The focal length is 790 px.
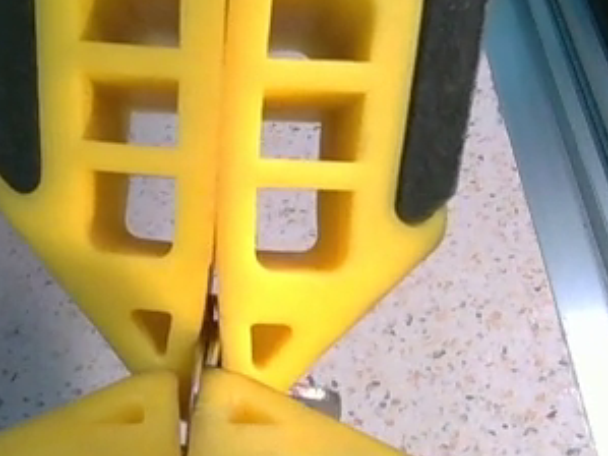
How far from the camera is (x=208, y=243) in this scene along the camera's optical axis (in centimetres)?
8.7

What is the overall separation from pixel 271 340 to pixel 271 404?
0.44 inches

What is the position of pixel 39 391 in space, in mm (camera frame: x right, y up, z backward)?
(-111, -69, -330)

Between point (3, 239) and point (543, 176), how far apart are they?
0.252 m

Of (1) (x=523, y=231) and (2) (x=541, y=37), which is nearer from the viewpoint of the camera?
(1) (x=523, y=231)

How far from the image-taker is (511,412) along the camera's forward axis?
12.33 inches

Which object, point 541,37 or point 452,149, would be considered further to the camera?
point 541,37

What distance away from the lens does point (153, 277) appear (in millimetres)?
89

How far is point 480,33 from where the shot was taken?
0.081 metres

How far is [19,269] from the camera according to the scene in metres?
0.361

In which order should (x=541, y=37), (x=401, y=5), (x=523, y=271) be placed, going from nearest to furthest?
1. (x=401, y=5)
2. (x=523, y=271)
3. (x=541, y=37)

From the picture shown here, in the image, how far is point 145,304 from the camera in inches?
3.54

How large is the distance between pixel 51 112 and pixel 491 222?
293mm

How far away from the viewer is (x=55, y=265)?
87 millimetres

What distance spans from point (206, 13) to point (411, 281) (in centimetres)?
27.3

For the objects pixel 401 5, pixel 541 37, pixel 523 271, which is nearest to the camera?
pixel 401 5

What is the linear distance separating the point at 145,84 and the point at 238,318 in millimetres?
28

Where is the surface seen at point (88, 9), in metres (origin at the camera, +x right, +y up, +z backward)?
(-0.022, 0.023, -0.078)

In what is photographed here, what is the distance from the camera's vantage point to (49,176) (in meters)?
0.083

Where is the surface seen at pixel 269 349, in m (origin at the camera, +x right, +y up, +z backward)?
(-0.004, -0.014, -0.095)

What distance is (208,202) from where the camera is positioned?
0.085 meters

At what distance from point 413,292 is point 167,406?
26.4 cm

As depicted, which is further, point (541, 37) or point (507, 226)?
point (541, 37)
